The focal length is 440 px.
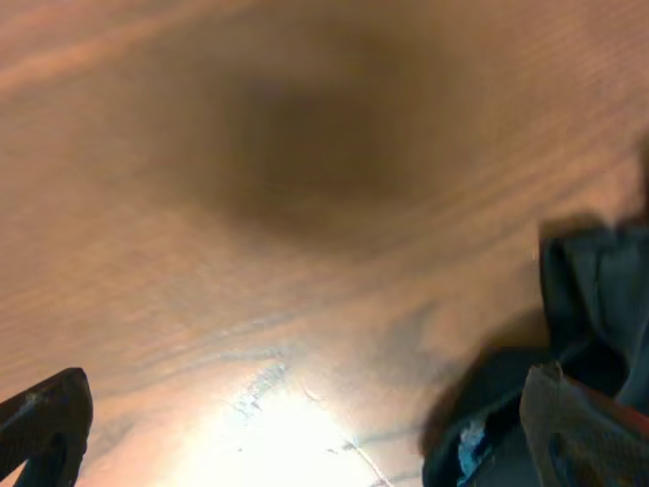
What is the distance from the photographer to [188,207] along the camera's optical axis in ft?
0.712

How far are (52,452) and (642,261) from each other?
0.244 metres

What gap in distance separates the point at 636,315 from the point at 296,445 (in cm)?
17.4

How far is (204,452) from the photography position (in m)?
0.209

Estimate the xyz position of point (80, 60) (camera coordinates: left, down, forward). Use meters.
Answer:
(0.128, -0.096, 0.222)

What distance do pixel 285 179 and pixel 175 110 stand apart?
6.8 cm

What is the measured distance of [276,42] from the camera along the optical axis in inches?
8.77

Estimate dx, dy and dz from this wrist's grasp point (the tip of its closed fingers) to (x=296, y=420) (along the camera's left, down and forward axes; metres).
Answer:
(0.009, 0.051, 0.116)

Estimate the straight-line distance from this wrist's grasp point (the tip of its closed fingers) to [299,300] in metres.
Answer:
0.120

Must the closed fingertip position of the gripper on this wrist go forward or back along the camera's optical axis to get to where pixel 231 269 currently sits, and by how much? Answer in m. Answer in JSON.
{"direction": "forward", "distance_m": 0.121}

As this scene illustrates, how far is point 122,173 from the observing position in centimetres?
21.8

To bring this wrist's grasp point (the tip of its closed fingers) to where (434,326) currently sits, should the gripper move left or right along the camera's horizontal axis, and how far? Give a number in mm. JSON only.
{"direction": "right", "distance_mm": 58}

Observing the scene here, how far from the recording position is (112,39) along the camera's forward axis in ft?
0.729

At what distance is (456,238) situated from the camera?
217mm

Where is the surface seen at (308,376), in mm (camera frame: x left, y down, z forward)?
(8, 64, 212)

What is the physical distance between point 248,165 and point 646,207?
0.641 ft

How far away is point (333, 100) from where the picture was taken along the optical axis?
0.725 feet

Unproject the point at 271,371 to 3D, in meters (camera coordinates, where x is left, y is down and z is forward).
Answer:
(0.026, 0.062, 0.213)

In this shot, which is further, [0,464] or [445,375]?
[445,375]

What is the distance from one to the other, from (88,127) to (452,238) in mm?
193

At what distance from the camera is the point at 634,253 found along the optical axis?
214mm

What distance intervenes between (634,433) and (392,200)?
0.520ft

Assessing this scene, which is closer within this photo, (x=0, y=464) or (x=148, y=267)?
(x=0, y=464)

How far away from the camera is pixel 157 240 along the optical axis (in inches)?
8.50
